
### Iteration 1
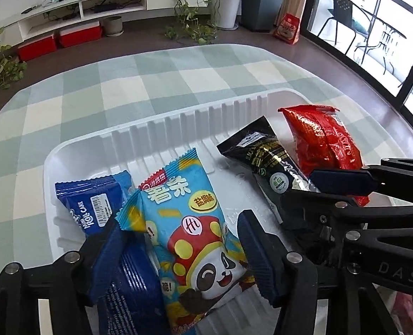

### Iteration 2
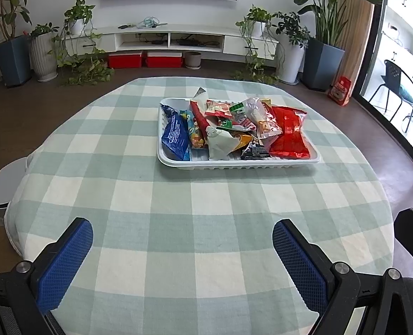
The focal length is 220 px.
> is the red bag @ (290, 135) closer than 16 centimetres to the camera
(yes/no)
no
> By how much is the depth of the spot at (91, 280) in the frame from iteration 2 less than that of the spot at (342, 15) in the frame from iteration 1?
144.6 centimetres
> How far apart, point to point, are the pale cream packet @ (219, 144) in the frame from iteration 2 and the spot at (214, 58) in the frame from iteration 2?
202.6 centimetres
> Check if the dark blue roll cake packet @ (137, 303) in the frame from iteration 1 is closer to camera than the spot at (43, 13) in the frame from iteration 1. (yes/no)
yes
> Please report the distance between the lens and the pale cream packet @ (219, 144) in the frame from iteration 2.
32.5 centimetres
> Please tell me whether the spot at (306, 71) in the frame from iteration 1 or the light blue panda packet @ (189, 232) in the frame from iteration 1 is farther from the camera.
the spot at (306, 71) in the frame from iteration 1
